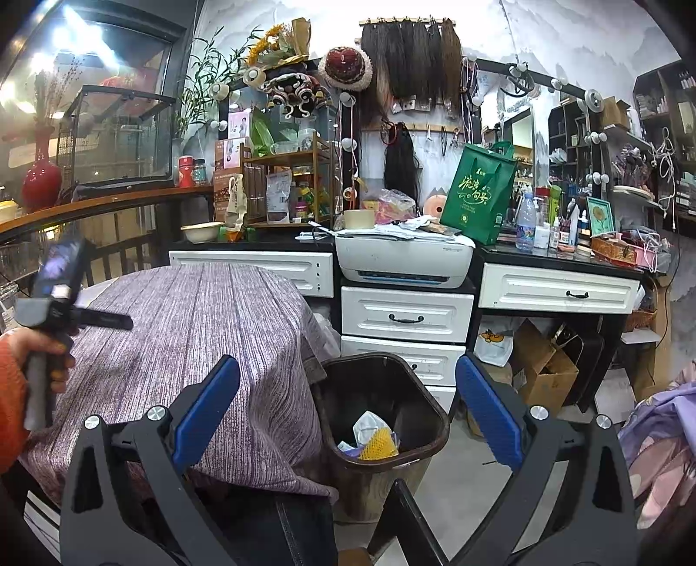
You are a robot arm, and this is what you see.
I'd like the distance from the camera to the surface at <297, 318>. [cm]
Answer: 42.3 centimeters.
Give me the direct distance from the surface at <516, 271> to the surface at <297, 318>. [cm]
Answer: 70.0 centimeters.
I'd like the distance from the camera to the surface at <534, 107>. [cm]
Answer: 86.6 centimeters.
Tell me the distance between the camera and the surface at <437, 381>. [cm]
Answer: 89.6 centimeters.
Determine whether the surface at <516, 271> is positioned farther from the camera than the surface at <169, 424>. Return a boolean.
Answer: True
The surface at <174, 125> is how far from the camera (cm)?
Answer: 104.2 centimeters.
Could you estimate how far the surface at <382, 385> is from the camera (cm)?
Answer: 62.4 centimeters.
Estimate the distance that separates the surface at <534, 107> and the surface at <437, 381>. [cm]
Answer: 135.6 centimeters.
